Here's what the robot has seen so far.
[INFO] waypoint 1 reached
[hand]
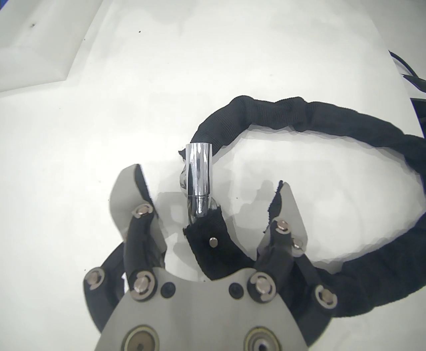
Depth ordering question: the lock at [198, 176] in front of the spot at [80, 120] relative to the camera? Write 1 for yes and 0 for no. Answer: 1
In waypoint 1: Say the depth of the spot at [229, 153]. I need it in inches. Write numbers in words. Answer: six inches
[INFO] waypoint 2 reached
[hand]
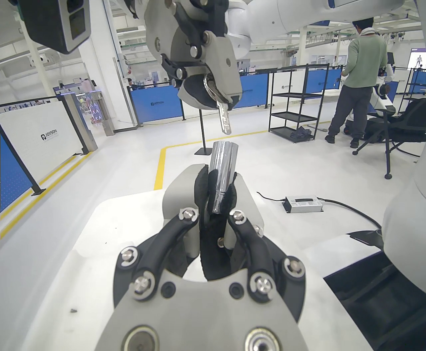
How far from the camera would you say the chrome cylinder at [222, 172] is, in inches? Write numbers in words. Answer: four inches
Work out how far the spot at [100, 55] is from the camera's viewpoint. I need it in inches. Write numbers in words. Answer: one hundred forty-eight inches
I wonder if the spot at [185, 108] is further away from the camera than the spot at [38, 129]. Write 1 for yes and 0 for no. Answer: 1
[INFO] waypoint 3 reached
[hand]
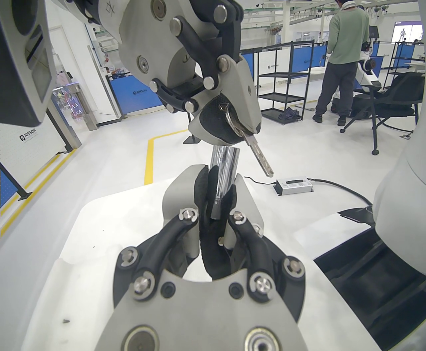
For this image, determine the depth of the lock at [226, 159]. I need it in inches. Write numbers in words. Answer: four inches
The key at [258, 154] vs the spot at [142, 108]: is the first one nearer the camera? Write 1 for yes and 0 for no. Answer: 1
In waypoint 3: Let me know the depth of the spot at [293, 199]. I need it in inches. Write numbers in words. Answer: forty-nine inches
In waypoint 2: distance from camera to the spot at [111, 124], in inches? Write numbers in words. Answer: one hundred seventy-six inches
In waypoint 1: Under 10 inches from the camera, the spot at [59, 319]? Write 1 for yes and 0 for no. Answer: 1
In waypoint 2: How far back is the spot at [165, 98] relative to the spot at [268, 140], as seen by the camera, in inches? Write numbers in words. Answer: eighty inches
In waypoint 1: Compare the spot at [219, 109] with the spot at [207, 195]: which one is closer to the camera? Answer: the spot at [207, 195]
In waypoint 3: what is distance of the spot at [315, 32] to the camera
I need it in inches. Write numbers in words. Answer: one hundred ninety-three inches
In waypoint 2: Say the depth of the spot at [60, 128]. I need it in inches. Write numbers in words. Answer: one hundred seven inches
